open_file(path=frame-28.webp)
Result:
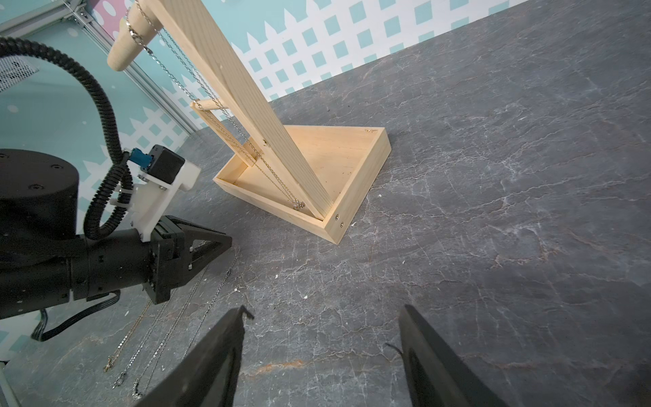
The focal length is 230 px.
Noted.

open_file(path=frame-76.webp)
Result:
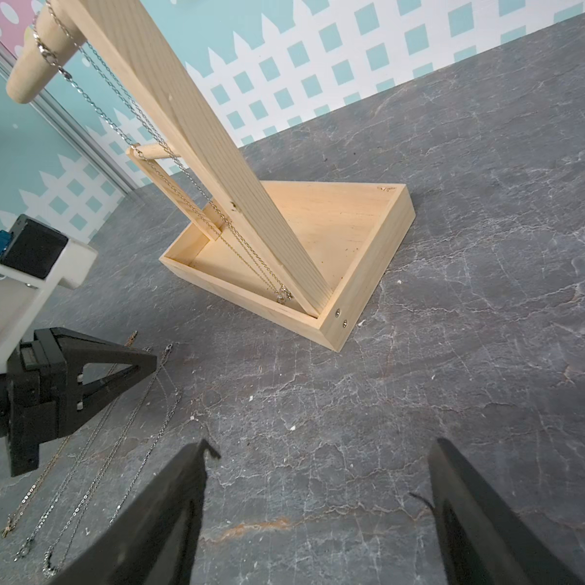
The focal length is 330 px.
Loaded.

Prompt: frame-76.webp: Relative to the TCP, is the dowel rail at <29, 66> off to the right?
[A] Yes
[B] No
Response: [B]

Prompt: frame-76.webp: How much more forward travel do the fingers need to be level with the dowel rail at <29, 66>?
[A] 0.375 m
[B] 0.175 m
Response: [B]

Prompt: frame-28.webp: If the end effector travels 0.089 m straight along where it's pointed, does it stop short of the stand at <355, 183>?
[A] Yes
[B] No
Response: [A]

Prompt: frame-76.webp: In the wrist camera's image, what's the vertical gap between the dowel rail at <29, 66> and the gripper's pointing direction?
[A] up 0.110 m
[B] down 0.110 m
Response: [A]

